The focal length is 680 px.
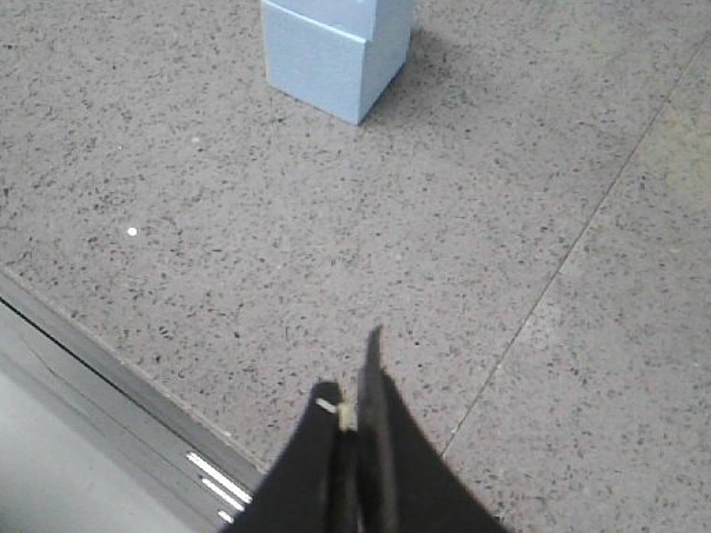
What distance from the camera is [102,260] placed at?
1.046 ft

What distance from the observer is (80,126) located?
14.04 inches

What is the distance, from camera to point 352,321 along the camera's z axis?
313mm

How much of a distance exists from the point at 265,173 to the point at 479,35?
0.545 ft

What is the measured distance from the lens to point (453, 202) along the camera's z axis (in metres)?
0.350

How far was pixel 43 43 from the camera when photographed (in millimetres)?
384

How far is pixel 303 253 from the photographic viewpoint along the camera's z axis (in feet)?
1.077

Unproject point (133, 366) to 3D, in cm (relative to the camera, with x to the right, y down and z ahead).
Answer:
(-9.6, 4.3, 29.5)

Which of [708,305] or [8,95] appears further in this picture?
[8,95]

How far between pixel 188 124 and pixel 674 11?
0.314 m

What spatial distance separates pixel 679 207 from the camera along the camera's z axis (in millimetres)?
359

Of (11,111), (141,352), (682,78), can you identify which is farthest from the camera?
(682,78)

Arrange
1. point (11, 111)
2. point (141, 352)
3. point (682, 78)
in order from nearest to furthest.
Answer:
point (141, 352) → point (11, 111) → point (682, 78)

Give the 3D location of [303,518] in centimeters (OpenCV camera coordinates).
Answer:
(-0.6, 2.7, 7.5)

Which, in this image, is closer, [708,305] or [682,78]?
[708,305]

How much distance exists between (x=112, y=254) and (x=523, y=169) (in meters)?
0.215

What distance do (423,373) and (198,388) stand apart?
0.321ft

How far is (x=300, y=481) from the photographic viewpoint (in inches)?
3.25

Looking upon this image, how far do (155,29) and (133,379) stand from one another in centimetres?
21.2

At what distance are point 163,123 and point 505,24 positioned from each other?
0.713 feet

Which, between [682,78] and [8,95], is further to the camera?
[682,78]

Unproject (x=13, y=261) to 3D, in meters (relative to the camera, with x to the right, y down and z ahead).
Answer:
(-0.159, -0.002, 0.315)

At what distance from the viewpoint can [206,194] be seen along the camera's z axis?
0.342m
